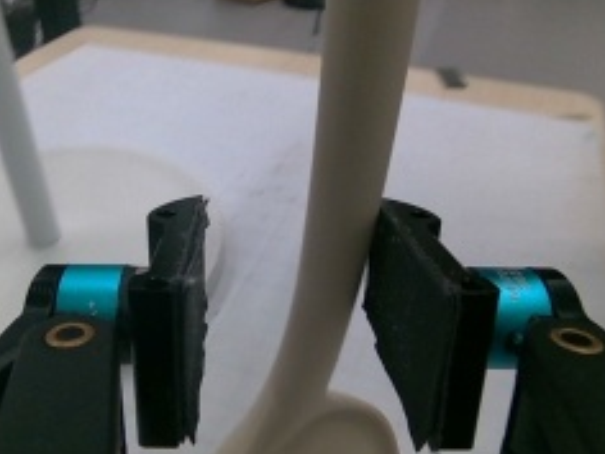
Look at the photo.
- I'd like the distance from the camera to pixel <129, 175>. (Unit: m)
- 0.363 m.
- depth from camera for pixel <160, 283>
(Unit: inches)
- 2.9 in.
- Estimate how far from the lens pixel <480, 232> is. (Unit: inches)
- 14.2 in.
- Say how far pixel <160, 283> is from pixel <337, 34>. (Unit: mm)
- 43 mm.
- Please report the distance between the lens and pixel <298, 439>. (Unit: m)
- 0.133 m.
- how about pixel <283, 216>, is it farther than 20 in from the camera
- No.
